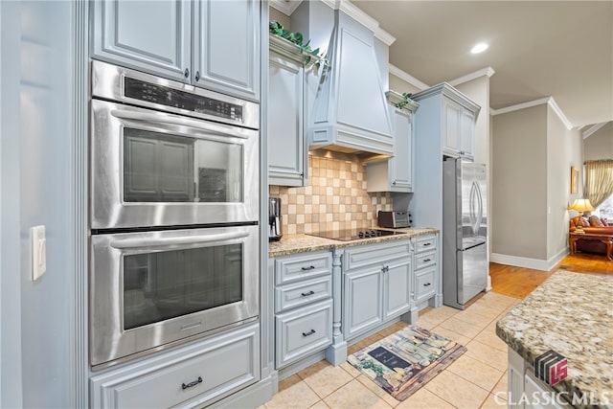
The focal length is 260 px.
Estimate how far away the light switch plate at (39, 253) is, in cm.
69.3
